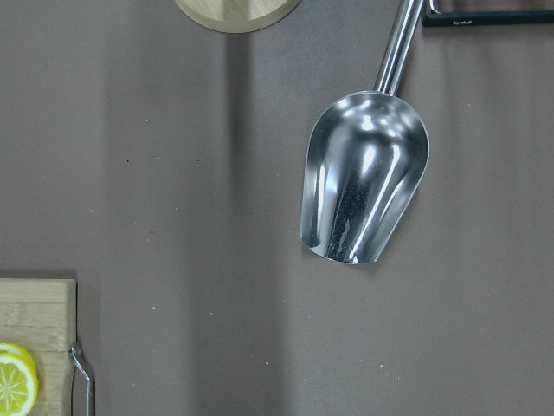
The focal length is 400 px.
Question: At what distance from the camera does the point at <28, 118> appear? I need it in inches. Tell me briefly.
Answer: The distance from the camera to the point at <28, 118> is 15.6 inches.

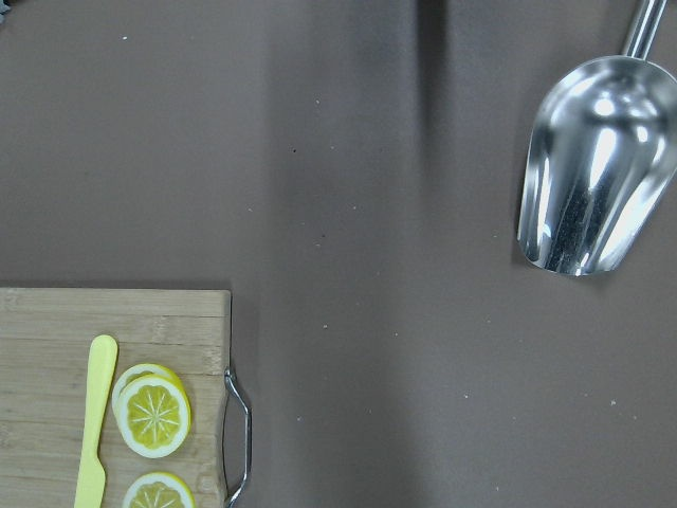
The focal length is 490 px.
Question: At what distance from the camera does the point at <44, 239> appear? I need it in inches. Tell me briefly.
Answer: The distance from the camera to the point at <44, 239> is 16.6 inches.

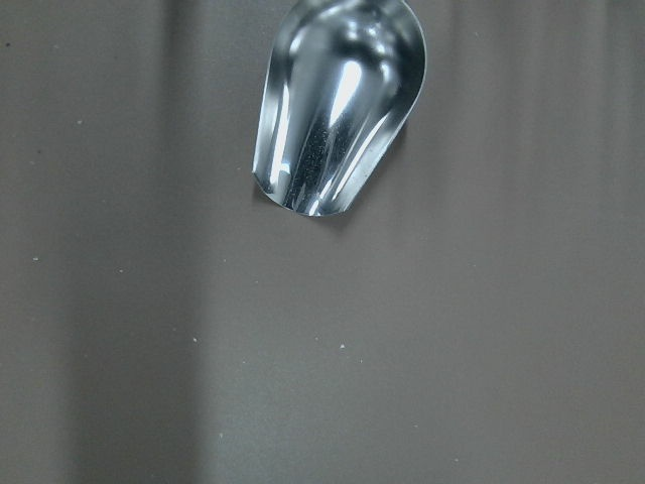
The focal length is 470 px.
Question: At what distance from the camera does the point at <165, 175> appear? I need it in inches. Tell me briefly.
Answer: The distance from the camera to the point at <165, 175> is 12.4 inches.

